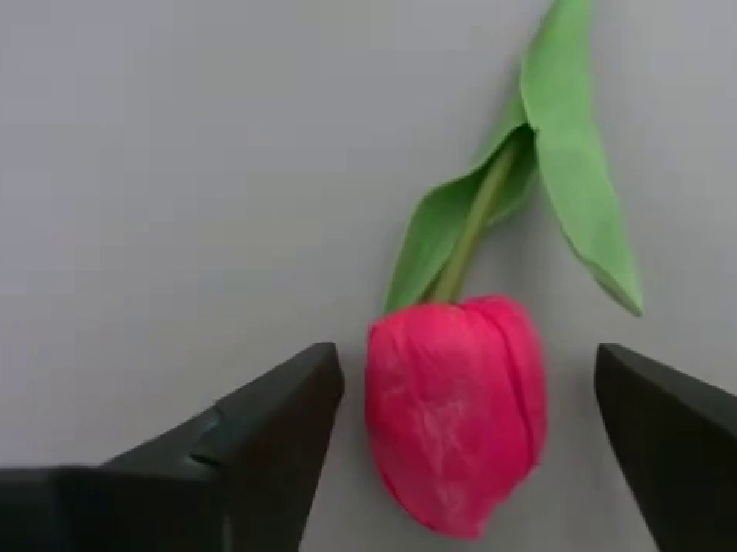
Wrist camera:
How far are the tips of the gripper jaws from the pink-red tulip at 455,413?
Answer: approximately 25 millimetres
